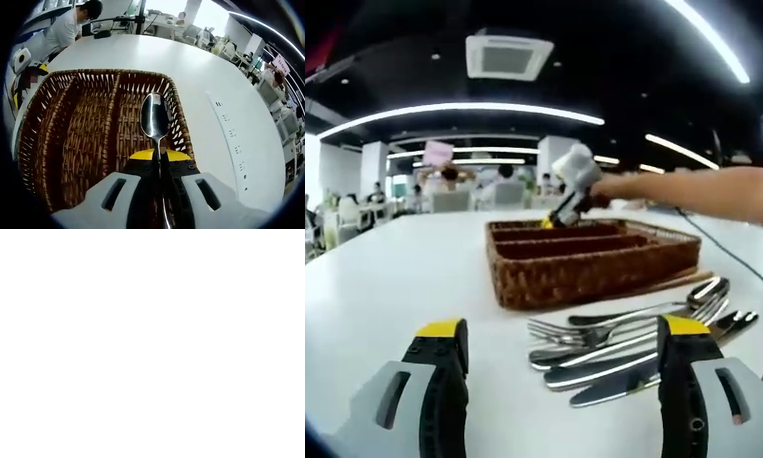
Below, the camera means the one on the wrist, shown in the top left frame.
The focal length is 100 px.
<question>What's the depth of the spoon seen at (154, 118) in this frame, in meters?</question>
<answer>0.129</answer>
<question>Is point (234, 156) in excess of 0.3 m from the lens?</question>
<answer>no</answer>
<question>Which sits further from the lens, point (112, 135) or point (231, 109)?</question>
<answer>point (231, 109)</answer>
